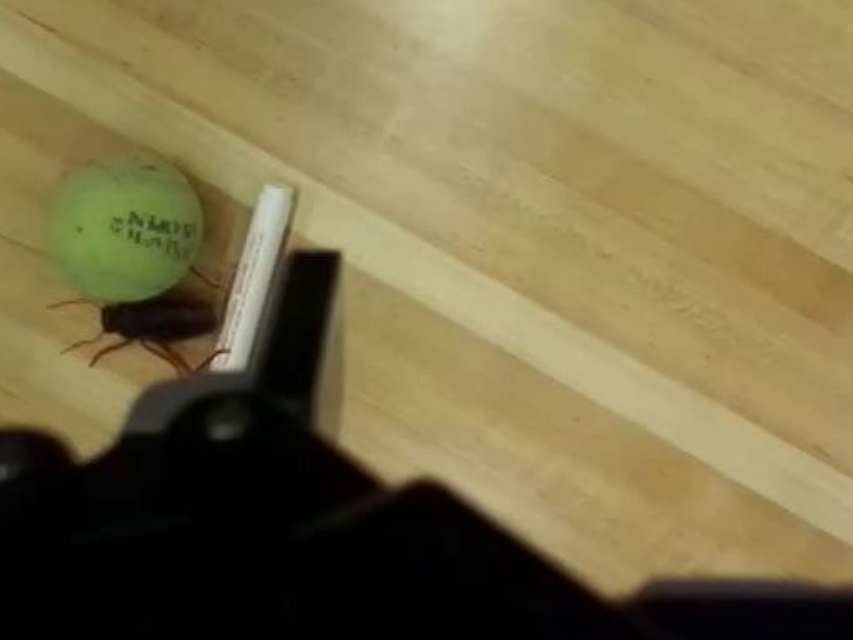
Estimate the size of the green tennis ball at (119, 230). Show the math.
Actual size ≈ 6.2 cm
Opposite edges: (49, 230), (202, 230)
Size in pixels = 202 - 49 = 153 px
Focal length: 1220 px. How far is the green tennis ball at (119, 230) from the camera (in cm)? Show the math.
Depth = focal length · actual size / size in pixels = 1220 · 6.2 / 153 = 49.4 cm
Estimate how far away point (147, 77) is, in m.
0.552
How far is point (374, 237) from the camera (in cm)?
54.5
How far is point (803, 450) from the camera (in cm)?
52.7
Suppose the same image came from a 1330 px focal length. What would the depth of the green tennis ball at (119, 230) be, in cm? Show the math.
Depth = focal length · actual size / size in pixels = 1330 · 6.2 / 153 = 53.9 cm
